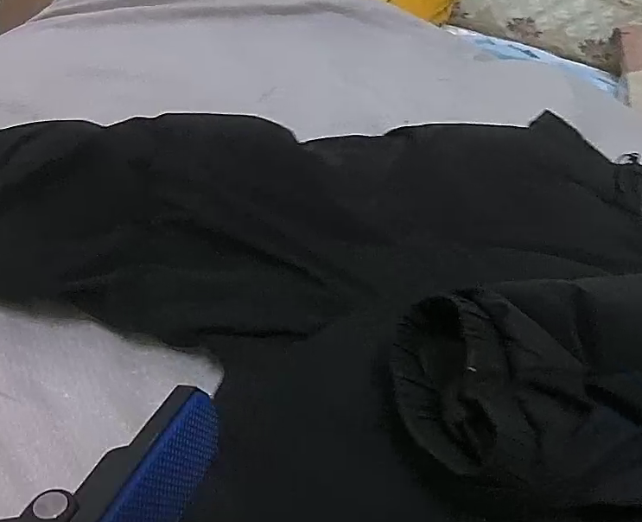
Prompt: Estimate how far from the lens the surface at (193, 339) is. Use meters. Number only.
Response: 0.305

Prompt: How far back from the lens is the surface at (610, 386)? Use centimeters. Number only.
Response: 22.4

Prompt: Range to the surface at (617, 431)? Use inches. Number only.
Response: 8.6

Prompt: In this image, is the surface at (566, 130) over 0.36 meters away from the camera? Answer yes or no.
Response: Yes.

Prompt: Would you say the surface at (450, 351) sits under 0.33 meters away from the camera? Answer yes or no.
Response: Yes.

